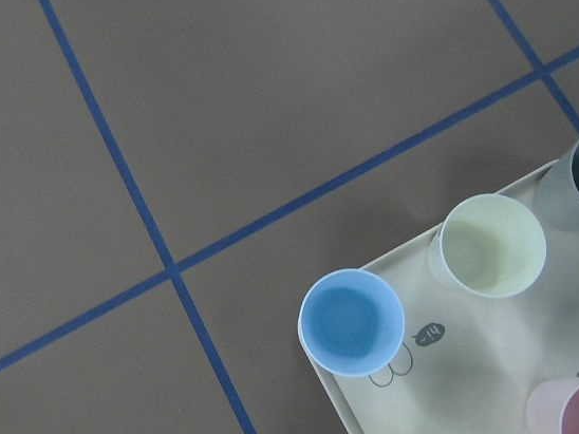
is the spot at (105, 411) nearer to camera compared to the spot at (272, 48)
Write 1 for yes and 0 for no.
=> 1
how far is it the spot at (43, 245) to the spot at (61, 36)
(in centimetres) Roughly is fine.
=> 22 cm.
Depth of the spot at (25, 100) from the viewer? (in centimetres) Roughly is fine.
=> 50 cm.
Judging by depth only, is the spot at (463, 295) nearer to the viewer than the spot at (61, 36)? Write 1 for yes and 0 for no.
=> 1
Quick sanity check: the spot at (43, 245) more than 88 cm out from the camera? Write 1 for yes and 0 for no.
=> 0
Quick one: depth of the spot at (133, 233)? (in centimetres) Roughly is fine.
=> 47 cm.
